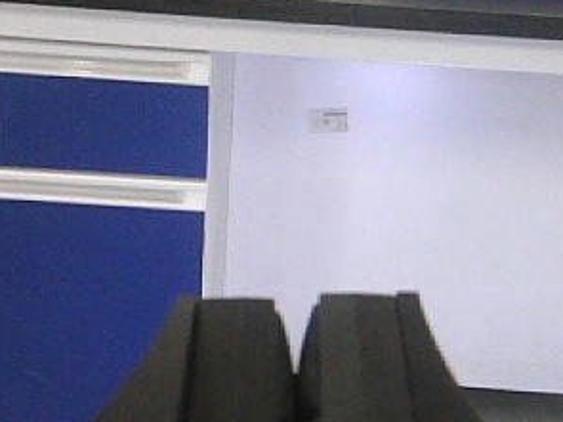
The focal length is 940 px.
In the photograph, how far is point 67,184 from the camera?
3.330ft

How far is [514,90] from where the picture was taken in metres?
1.315

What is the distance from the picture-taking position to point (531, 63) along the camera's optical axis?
36.06 inches

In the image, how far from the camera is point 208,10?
0.899 m

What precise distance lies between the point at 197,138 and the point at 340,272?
54.0 cm

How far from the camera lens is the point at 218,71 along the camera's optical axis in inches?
40.11

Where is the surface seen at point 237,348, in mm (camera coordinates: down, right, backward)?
(15, -5, -102)

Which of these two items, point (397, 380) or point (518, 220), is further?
point (518, 220)

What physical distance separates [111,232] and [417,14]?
0.409 metres

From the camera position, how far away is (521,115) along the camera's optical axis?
1332mm

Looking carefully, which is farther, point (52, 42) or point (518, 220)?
point (518, 220)

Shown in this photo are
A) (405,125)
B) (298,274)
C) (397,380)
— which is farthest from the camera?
(298,274)

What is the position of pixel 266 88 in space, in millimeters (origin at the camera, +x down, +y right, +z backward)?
(-173, -22, -1330)

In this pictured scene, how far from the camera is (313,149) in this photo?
1.371 metres

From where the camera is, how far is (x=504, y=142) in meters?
1.353

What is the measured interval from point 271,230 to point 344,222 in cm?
11.1

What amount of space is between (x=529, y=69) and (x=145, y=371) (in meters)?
0.875

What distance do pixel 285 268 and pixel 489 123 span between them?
0.384 meters

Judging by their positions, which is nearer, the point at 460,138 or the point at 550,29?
the point at 550,29

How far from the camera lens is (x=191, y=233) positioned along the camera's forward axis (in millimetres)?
1043

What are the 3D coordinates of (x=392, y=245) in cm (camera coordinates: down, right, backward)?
(5.2, 16.8, -144.1)

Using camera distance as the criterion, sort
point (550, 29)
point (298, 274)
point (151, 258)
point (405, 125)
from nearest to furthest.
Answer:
point (550, 29) < point (151, 258) < point (405, 125) < point (298, 274)

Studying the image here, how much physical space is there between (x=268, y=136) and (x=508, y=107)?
34.6cm
